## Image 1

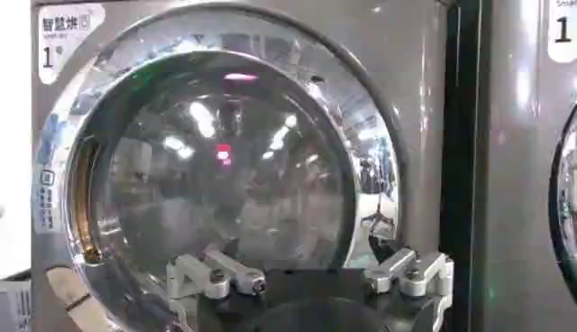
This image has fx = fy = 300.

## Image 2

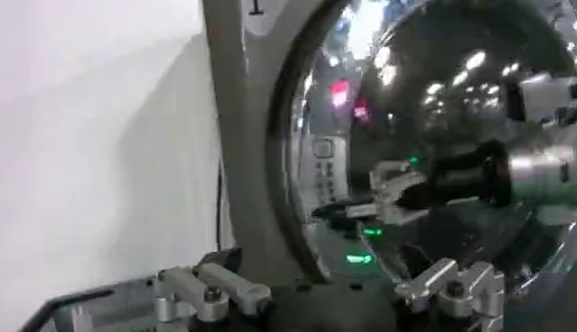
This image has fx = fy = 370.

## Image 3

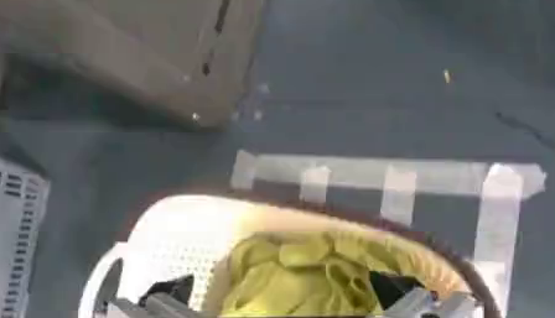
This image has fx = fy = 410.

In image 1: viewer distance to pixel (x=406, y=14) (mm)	429
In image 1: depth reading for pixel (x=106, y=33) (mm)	477
